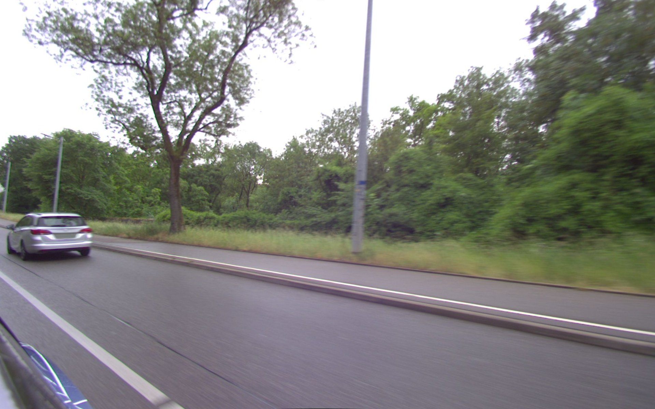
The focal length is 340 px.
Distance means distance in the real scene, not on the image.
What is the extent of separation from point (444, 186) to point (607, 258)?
20.0 feet

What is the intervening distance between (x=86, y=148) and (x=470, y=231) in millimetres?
38478

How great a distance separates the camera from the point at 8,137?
61743 millimetres

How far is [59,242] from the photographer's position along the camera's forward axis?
9.67m

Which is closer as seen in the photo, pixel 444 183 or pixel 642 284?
pixel 642 284

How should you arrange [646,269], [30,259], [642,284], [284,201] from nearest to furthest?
[642,284]
[646,269]
[30,259]
[284,201]

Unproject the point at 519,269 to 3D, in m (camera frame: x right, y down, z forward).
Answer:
(4.15, 1.35, 7.19)

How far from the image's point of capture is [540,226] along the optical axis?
30.6 ft

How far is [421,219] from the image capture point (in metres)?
12.7

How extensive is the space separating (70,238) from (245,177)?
169 feet

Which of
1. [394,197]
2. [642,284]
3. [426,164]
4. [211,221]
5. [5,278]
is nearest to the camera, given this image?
[642,284]

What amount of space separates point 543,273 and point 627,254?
1395mm

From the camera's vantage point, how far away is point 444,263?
26.7ft

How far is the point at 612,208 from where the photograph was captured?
8458mm

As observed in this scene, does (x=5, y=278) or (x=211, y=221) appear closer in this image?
(x=5, y=278)

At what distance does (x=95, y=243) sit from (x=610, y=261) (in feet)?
42.7

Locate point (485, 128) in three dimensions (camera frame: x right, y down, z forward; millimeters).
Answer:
(7449, -3330, 15558)

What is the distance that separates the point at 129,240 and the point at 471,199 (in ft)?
58.1

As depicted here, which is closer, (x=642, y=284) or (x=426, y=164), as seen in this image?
(x=642, y=284)

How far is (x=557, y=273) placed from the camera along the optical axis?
6711 mm

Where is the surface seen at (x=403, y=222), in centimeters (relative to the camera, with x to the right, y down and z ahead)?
(300, 69, 1259)

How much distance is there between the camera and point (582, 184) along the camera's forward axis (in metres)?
9.26

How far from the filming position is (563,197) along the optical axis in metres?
9.12
